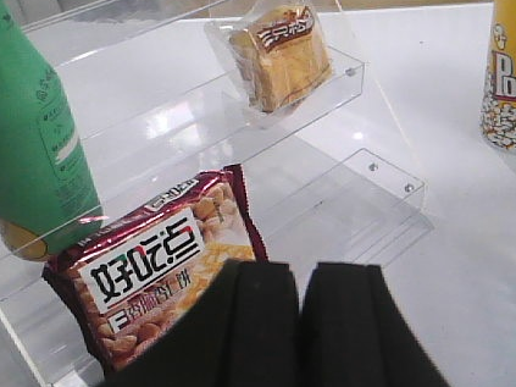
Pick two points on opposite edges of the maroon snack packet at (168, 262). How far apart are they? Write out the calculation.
Actual size ≈ 13.1 cm
Opposite edges: (77, 318), (248, 214)
Apparent size = √((248 − 77)² + (318 − 214)²) = 200 px
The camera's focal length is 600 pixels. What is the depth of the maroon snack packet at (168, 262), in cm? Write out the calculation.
Depth = focal length × actual size / apparent size = 600 × 13.1 / 200 = 39.3 cm
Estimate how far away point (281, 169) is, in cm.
62.0
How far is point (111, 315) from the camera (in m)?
0.373
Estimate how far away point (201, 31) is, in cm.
86.6
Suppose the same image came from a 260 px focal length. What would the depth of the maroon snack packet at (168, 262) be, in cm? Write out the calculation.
Depth = focal length × actual size / apparent size = 260 × 13.1 / 200 = 17.0 cm
